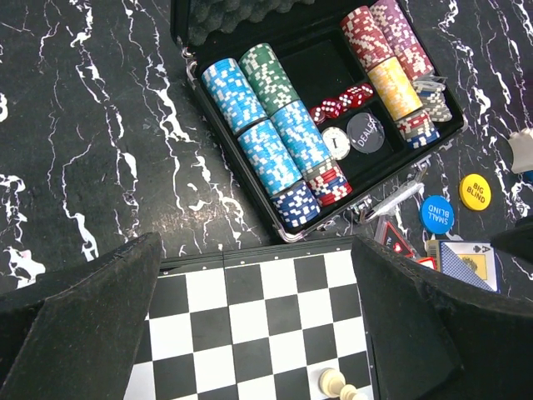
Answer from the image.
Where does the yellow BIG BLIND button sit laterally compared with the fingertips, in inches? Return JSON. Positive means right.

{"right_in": 11.6}

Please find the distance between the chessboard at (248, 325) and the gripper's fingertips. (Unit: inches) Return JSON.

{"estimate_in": 7.5}

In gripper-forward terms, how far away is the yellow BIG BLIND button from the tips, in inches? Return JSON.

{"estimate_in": 8.5}

